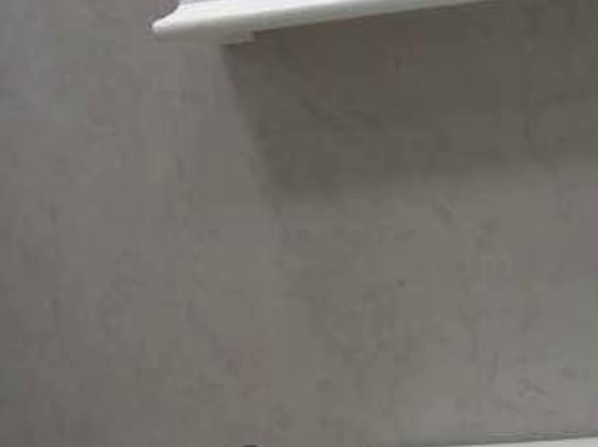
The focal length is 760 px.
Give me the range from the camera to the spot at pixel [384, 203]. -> The depth of the spot at pixel [384, 203] is 62.4cm.
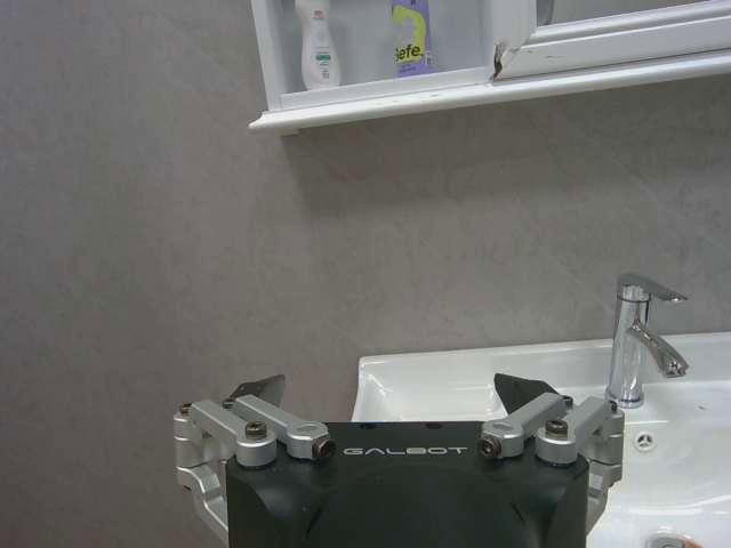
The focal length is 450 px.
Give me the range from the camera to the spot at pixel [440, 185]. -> The depth of the spot at pixel [440, 185] is 66.0cm.
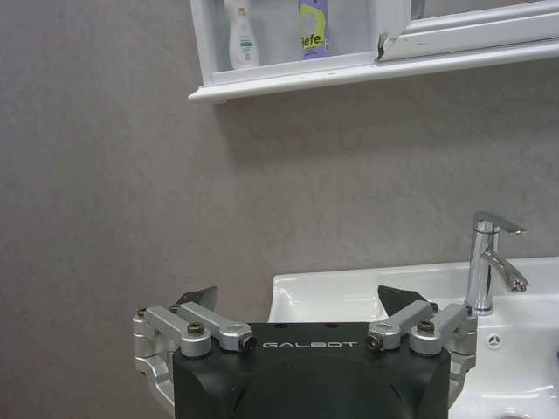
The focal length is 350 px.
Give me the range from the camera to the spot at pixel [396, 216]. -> The depth of the spot at pixel [396, 216] is 68.2cm.
